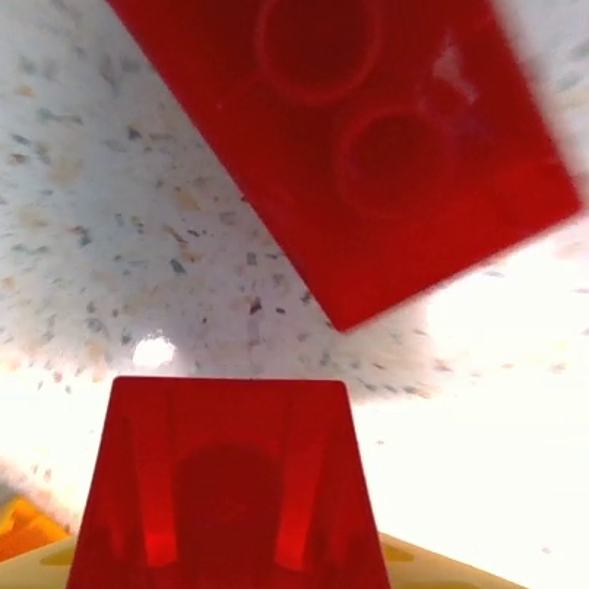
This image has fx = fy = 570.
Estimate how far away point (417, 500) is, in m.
0.120
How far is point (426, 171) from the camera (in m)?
0.064
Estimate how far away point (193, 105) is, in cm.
6.3
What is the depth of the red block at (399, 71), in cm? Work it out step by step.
Physical span ≈ 3.0 cm
Edge pixels: (222, 162), (495, 23)
Span in pixels = sqrt((495 - 222)^2 + (162 - 23)^2) = 306 px
Depth = focal length * physical span / span in pixels = 570 * 3.0 / 306 = 5.6 cm
